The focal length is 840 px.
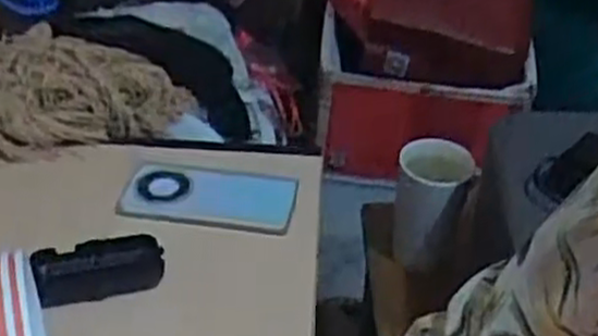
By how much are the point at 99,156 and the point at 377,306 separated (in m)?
0.390

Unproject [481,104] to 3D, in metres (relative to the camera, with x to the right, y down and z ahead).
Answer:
(0.315, -0.109, 1.441)

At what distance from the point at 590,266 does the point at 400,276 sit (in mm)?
675

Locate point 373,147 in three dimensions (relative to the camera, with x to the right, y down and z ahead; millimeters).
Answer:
(130, -36, 1464)

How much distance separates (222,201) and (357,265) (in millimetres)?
738

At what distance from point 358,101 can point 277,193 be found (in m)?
0.644

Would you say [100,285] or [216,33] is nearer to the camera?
[100,285]

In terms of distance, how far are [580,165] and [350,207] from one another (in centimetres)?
70.2

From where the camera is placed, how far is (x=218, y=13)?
1438mm

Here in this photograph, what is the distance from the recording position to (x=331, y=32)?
1790mm

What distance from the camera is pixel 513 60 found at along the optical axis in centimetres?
165.2

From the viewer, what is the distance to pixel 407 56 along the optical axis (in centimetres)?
154.7

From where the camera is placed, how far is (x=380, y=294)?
1.032m

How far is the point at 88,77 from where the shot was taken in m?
0.893

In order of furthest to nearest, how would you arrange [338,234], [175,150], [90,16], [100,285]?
[338,234], [90,16], [175,150], [100,285]

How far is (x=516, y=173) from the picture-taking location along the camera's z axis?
0.979m

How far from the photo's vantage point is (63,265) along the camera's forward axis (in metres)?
0.707

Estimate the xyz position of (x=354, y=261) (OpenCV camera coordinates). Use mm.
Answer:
(101, 170, 1514)

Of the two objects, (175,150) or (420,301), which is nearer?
(175,150)

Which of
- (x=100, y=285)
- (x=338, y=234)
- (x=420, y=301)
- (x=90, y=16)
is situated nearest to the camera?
(x=100, y=285)

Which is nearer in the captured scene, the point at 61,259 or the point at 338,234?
the point at 61,259

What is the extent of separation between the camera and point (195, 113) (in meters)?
0.999

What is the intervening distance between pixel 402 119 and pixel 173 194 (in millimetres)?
718
